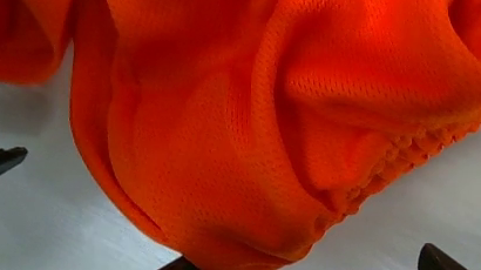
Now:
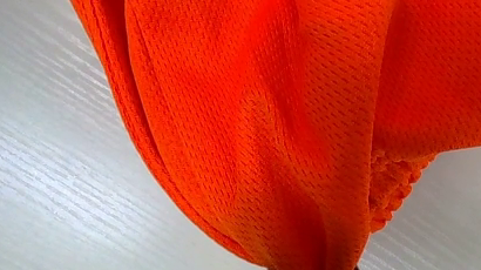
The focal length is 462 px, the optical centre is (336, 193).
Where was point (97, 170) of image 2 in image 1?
out of view
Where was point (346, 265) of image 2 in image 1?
on the gripper
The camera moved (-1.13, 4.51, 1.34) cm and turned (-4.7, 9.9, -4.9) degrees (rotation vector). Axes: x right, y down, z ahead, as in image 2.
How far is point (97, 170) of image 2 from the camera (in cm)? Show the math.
In image 1: out of view, so can't triangulate
Depth ≈ 17.0 cm
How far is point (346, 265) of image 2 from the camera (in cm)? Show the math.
In image 1: it moves with the camera, so can't triangulate
Depth ≈ 11.0 cm
